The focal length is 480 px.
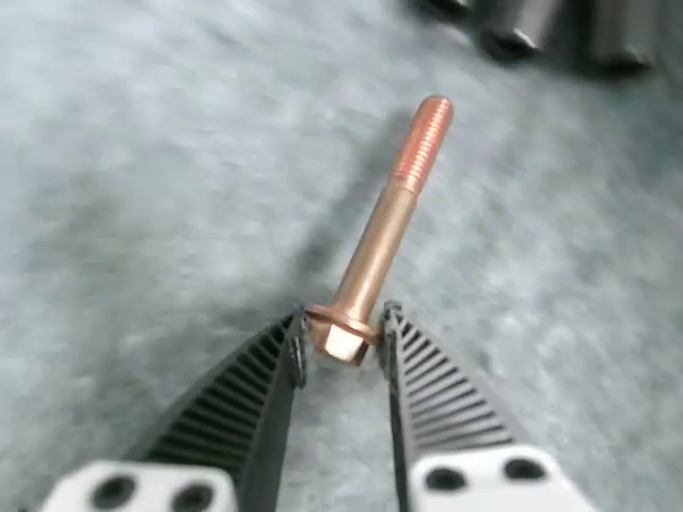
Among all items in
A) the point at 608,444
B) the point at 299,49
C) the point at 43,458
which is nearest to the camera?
the point at 608,444

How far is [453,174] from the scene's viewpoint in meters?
0.148

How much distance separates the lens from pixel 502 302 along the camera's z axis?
0.465 ft

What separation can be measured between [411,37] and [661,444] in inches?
5.39

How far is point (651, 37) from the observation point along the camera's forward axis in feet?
0.400

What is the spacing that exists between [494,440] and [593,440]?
0.070 metres

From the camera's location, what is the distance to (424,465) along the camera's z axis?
0.244 ft

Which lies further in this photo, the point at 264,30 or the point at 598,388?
the point at 264,30

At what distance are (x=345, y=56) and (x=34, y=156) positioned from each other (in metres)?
0.133

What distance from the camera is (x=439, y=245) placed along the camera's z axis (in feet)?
0.485

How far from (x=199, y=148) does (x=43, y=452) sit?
132 mm

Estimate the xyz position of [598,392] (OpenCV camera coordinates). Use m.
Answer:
(0.071, 0.037, 0.133)

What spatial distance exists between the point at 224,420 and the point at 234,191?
0.314 ft

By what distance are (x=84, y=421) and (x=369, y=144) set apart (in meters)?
0.146

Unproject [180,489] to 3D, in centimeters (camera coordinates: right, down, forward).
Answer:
(-2.4, 3.4, 7.2)

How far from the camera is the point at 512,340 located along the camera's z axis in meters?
0.140

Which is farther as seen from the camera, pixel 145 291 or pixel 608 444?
pixel 145 291

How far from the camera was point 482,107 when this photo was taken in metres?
0.146

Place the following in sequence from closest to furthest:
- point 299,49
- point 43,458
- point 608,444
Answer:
1. point 608,444
2. point 299,49
3. point 43,458

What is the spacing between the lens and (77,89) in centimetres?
19.0

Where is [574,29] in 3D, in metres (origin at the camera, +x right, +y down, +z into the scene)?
(0.067, -0.066, 0.139)

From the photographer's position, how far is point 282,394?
0.109m

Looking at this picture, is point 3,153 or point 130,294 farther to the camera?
point 3,153
